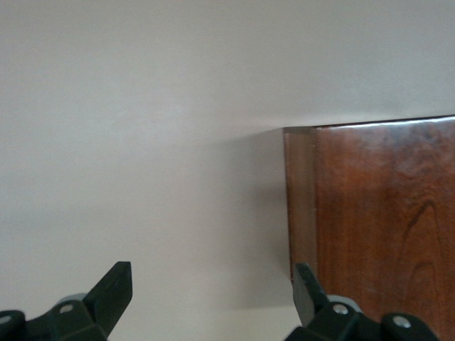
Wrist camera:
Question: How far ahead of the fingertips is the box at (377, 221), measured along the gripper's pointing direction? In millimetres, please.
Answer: It's 216 mm.

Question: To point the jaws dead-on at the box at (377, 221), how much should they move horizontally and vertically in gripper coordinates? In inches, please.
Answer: It's 8.5 in to the right and 0.9 in down in the gripper's frame.

